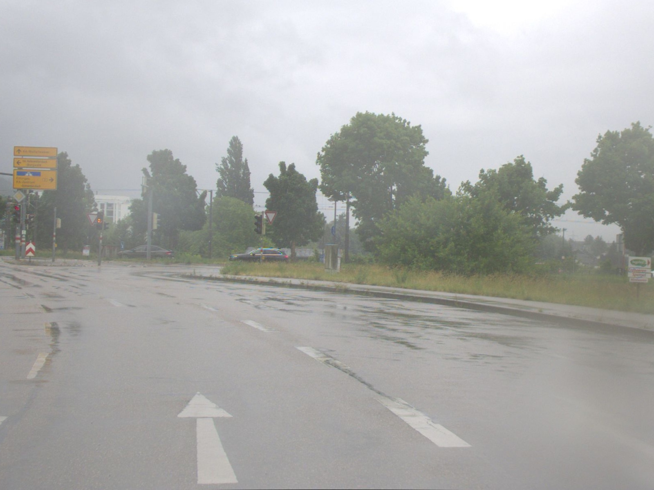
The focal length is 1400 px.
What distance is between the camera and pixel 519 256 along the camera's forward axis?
72034 millimetres

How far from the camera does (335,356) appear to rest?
19.1 meters

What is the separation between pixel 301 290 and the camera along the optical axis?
48553 millimetres

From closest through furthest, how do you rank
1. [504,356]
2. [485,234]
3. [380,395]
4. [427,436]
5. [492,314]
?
[427,436]
[380,395]
[504,356]
[492,314]
[485,234]

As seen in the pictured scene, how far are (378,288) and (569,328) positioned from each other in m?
19.8

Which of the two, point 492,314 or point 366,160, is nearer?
point 492,314

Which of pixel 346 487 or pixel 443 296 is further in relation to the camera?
pixel 443 296

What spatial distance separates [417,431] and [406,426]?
1.42ft

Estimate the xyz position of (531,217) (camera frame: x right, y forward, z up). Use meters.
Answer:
(10.79, 74.11, 1.47)

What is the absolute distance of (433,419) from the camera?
487 inches

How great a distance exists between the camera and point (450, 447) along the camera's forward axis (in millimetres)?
10796

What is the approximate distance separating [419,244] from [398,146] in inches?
302

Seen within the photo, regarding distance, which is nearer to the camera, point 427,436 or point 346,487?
point 346,487

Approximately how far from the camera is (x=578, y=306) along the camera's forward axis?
33.0m

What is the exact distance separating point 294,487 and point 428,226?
2562 inches

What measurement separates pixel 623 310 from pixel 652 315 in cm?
165

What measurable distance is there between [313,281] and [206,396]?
40.8 meters

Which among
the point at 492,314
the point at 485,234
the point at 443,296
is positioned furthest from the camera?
the point at 485,234

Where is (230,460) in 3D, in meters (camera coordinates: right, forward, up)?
(-0.69, 9.97, -1.53)

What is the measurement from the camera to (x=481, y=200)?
243 feet

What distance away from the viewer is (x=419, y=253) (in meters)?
72.6

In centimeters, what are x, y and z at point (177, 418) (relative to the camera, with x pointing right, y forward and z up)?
(-132, 1236, -152)

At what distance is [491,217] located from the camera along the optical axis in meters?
72.5
